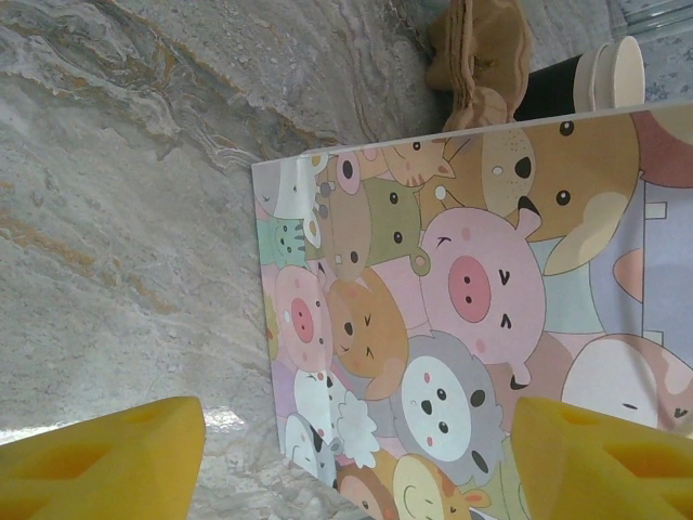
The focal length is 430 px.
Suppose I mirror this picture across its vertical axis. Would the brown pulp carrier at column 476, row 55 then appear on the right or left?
Left

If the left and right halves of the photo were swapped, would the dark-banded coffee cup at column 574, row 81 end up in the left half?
Yes

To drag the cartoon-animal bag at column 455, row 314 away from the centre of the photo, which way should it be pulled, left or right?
Right

